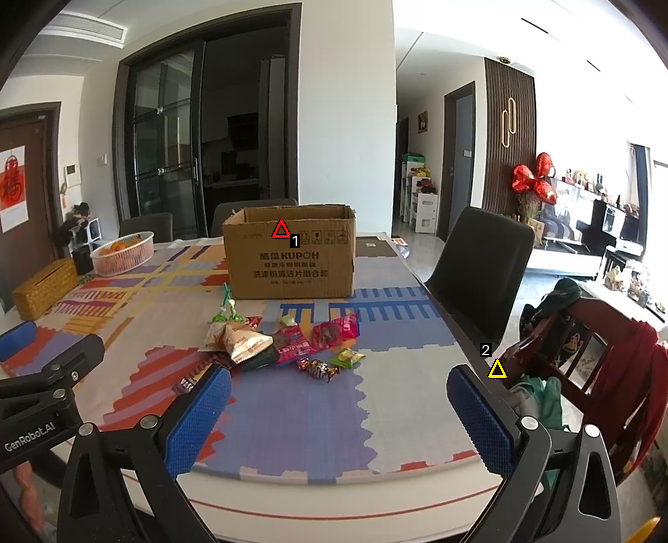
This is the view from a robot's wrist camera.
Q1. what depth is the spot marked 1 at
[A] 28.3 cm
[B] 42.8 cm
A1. B

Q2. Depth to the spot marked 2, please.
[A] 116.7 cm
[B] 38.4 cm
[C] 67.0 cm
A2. B

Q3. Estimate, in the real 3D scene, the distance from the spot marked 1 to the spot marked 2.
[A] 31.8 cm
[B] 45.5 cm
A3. B

